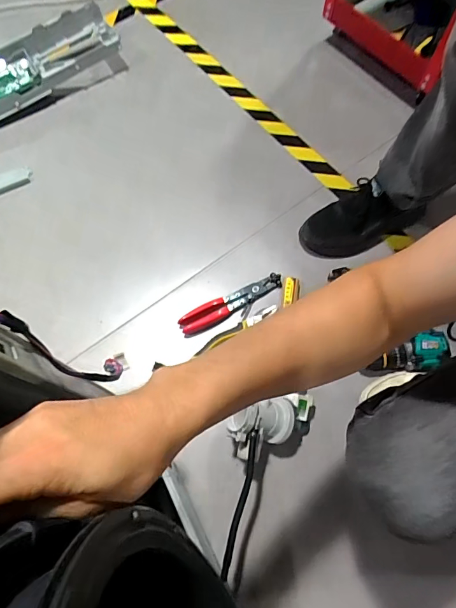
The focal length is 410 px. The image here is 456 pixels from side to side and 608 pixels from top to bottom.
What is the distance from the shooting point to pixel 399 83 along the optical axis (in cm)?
103.4

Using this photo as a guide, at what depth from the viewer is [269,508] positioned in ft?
2.19

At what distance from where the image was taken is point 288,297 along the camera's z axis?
0.78 metres

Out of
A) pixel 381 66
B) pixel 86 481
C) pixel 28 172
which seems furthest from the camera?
pixel 381 66

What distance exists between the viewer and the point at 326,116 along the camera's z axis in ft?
3.76

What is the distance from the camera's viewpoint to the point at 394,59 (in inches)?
41.67

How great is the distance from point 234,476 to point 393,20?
1.17m

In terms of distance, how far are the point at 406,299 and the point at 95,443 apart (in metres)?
0.26

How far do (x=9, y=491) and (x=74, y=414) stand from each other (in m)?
0.05

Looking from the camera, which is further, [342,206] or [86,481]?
[342,206]

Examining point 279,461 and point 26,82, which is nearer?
point 279,461

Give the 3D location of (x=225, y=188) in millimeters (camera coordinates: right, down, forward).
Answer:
(-7, -298, 1062)

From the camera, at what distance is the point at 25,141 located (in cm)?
98.0

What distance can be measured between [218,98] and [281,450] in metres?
0.82

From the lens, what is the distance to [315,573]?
64.1 centimetres

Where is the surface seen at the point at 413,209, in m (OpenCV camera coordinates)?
(0.350, -0.178, 0.774)

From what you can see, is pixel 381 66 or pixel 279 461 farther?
pixel 381 66

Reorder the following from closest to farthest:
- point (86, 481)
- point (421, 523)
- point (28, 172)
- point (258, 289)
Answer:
1. point (86, 481)
2. point (421, 523)
3. point (258, 289)
4. point (28, 172)

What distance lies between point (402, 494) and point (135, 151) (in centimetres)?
96.1

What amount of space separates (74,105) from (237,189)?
452mm

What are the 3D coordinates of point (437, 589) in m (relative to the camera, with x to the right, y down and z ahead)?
(0.317, 0.433, 0.621)

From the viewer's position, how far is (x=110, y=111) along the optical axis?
3.301 ft

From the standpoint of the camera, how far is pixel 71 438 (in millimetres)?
219
